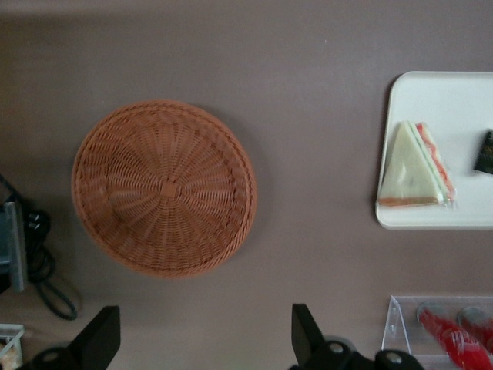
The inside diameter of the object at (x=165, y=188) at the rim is 0.27 metres.
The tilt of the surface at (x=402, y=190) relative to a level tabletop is 84 deg.
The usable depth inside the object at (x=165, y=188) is 0.05 metres.
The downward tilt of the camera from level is 75 deg.
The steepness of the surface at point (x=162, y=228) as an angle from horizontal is 3 deg.
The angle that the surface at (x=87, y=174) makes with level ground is 57 deg.
